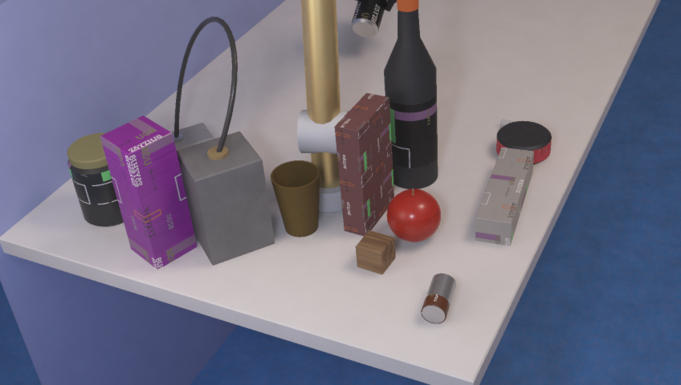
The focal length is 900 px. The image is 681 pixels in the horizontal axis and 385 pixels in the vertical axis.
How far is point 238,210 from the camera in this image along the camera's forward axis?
123.4cm

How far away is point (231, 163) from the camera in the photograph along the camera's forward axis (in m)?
1.205

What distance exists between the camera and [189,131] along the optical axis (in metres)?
1.509

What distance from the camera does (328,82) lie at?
1.254m

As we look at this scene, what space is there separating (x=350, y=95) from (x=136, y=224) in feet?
1.743

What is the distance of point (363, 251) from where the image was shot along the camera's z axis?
1.215 metres

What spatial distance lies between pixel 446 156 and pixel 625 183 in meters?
1.157

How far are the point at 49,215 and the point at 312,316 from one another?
0.490 m

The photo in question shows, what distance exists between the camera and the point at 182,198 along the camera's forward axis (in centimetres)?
124.7

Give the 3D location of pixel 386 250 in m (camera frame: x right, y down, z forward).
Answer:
(0.062, 0.079, 1.214)

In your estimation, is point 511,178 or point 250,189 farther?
point 511,178

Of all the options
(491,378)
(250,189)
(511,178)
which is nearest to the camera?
(250,189)

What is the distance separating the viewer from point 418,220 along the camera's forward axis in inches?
48.44

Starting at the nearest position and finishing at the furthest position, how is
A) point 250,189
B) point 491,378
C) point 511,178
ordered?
1. point 250,189
2. point 511,178
3. point 491,378

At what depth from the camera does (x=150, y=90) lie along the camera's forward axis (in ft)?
5.312

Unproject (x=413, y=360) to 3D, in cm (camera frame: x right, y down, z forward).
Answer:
(8.8, 20.4, 109.3)

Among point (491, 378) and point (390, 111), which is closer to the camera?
point (390, 111)

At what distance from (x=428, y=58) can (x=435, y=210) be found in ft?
0.714

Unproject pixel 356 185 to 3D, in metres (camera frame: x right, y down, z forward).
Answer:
(0.022, -0.009, 1.244)

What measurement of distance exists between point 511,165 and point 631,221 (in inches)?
42.65

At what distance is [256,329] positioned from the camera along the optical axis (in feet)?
3.912

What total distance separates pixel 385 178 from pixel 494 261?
0.660ft

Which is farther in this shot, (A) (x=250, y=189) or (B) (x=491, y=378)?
(B) (x=491, y=378)
